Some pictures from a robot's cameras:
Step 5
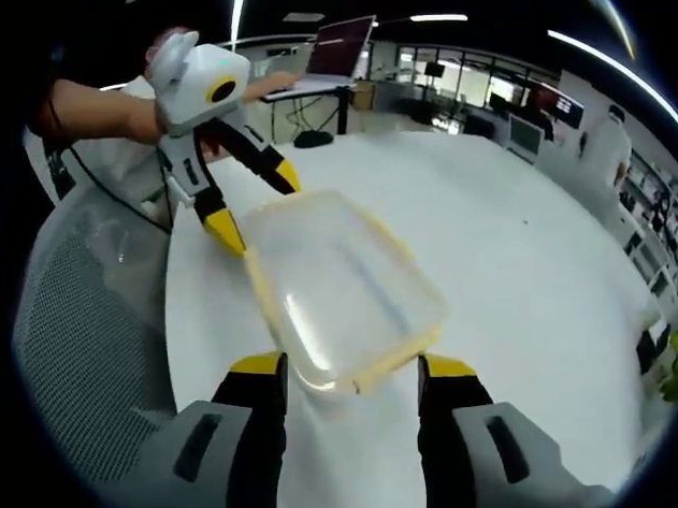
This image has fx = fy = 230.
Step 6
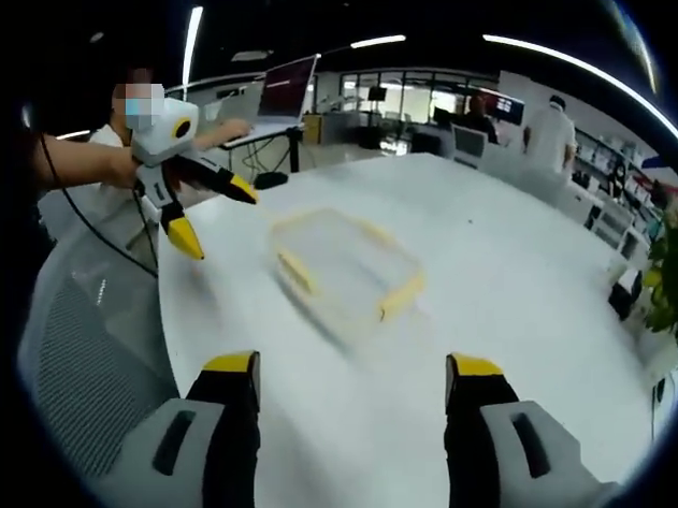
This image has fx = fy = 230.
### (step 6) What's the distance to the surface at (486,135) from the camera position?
1601 mm

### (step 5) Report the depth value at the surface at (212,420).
49 mm

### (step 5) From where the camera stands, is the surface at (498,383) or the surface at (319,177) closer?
the surface at (498,383)

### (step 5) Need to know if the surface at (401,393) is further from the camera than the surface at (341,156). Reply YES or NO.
NO

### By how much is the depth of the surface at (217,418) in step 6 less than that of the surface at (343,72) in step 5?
458 mm

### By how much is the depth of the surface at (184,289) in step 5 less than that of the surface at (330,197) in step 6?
297 mm

